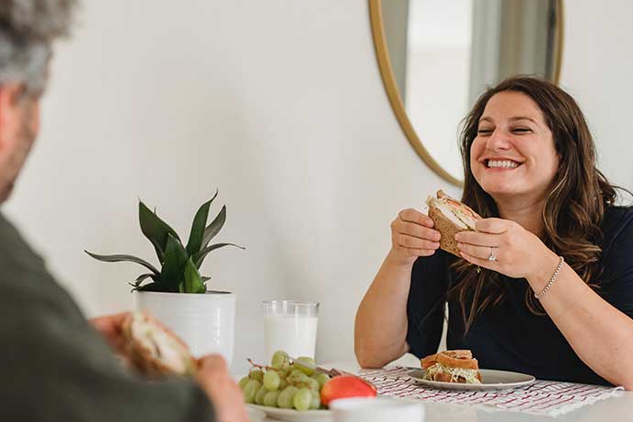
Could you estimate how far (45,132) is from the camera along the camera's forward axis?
4.46ft

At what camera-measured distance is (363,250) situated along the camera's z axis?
6.61ft

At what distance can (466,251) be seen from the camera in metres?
1.55

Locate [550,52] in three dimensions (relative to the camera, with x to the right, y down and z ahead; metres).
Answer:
(0.72, -0.49, 2.69)

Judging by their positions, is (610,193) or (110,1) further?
(610,193)

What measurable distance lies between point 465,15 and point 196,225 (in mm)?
1183

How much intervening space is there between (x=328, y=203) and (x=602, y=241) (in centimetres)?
58

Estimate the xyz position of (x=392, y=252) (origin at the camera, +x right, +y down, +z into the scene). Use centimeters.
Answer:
(15, 8, 176)

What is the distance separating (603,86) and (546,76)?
0.34 m

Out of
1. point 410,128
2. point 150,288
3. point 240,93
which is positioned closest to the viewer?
point 150,288

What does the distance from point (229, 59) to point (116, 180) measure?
1.19 feet

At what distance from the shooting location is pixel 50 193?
4.46 feet

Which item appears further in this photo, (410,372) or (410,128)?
(410,128)

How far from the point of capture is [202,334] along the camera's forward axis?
1.33 meters

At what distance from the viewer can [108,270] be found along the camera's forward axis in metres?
1.45

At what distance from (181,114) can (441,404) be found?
688mm

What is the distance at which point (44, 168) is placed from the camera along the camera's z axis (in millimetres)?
1352

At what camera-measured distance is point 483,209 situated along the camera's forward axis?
1.98 m

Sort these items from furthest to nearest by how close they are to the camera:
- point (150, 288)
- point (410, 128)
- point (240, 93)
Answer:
point (410, 128) > point (240, 93) > point (150, 288)

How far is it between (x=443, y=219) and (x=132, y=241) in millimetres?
560

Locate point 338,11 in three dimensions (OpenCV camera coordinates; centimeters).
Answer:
(5, -44, 190)

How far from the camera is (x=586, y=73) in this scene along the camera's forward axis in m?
2.83

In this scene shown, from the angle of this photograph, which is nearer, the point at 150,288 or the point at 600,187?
the point at 150,288
